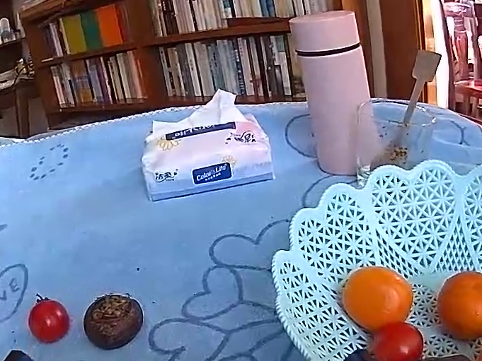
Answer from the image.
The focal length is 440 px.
If a sonar at the camera pinged, whose echo would come back last, the tissue pack seen at 219,148 or the tomato seen at 49,321? The tissue pack.
Which side of the tomato seen at 49,321, right or left in the camera view, faces away from the pink flask seen at 333,69? Left.
Which side of centre, left or right, is the only one the pink flask seen at 333,69 is present in? Right.
If you could just squeeze the tissue pack seen at 219,148 through an opening, would the tomato seen at 49,321 make it through that same opening? Yes.
Which of the tomato seen at 49,321 or the tissue pack seen at 219,148 does not have the other one to its right, from the camera's view? The tissue pack.
A robot ignoring depth compares the image sizes of the tissue pack seen at 219,148 and the tomato seen at 49,321. Would it underestimate or overestimate the true size of the tissue pack seen at 219,148 relative to the tomato seen at 49,321? Underestimate.
